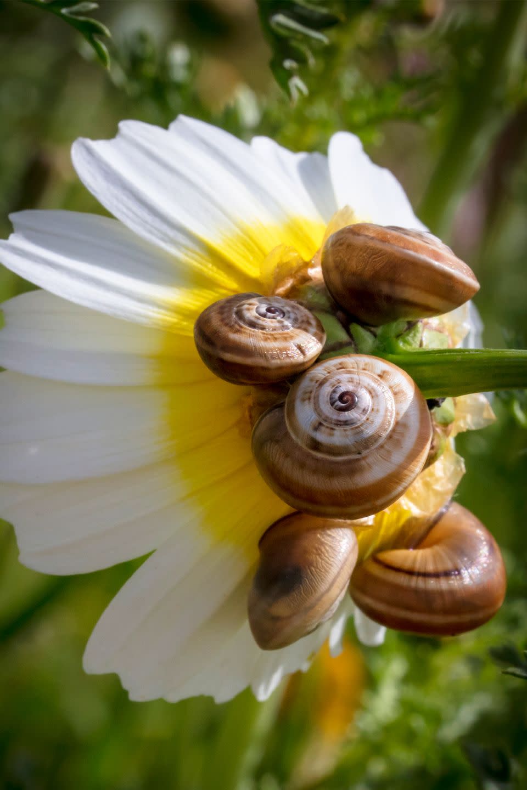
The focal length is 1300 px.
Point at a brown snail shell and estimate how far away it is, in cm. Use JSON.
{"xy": [345, 438], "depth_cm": 10.6}
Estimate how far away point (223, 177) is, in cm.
12.6
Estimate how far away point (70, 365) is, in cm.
11.5
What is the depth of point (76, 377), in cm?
11.4
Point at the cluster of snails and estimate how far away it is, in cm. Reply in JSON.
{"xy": [352, 445], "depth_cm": 10.6}
